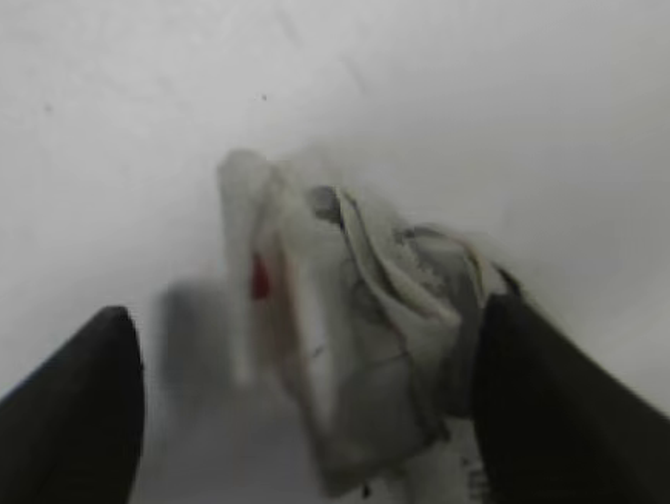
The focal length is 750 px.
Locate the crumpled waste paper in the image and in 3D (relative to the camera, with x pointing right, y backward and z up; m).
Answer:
(362,327), at (0.004, -0.119, -0.012)

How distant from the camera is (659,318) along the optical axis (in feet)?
0.423

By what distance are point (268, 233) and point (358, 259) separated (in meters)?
0.016

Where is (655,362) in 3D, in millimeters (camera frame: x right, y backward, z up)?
(54, -131, -19)

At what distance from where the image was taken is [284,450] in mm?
134

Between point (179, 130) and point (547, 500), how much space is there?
0.252ft

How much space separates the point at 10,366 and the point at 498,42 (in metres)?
0.098

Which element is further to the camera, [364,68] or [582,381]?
[364,68]

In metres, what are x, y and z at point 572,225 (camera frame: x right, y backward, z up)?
(0.039, -0.126, 0.004)

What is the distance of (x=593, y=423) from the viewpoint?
86mm

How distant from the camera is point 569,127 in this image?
0.122 metres

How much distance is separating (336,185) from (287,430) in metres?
0.044

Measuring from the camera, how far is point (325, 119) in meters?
0.122

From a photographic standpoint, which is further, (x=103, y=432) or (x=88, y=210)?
(x=88, y=210)

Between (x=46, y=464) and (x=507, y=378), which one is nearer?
(x=46, y=464)

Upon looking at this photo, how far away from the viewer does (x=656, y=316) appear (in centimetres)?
12.9

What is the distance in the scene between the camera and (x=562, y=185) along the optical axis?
0.408ft

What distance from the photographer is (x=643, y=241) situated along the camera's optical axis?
0.126 m
